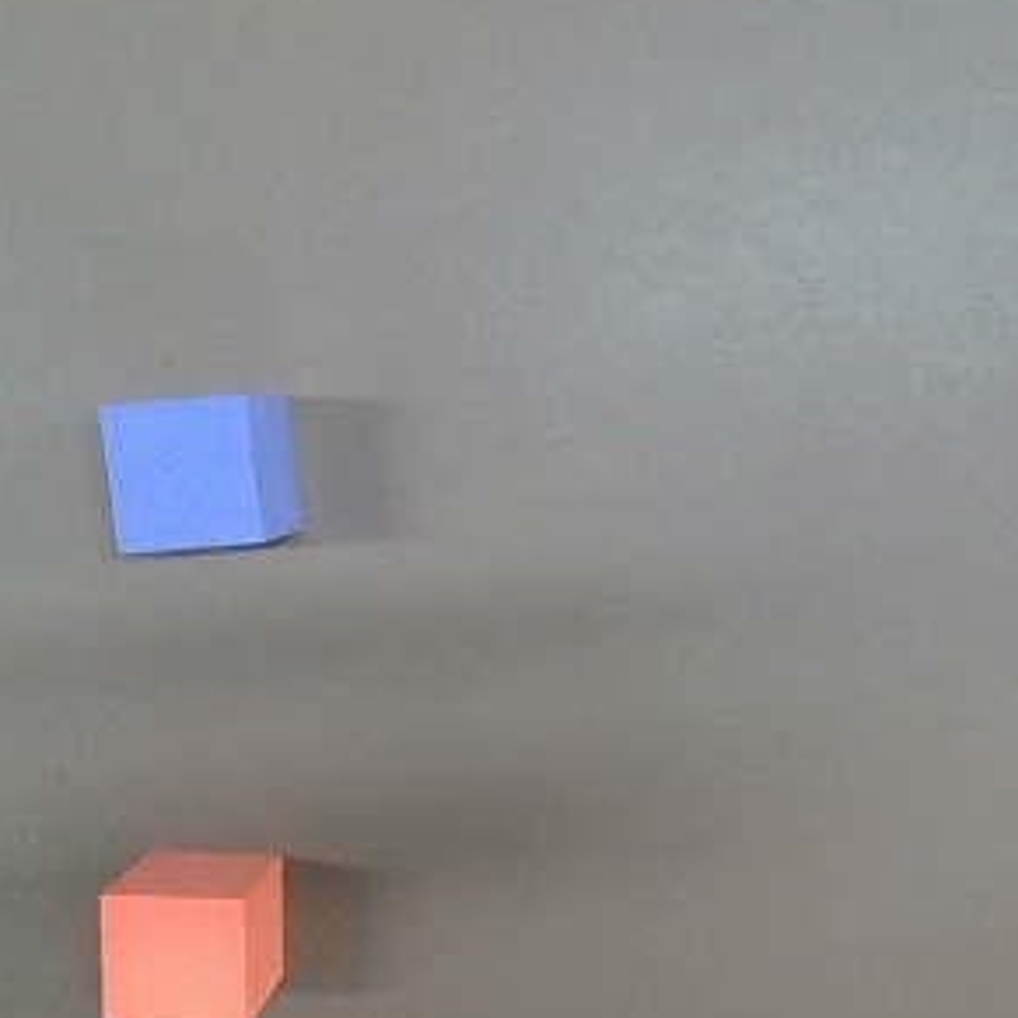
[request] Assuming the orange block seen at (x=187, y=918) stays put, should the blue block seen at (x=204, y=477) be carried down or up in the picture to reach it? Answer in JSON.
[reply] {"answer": "down"}
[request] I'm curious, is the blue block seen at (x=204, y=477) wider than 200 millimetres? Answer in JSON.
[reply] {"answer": false}
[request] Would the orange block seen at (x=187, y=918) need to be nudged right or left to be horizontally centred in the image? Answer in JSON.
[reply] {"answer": "right"}
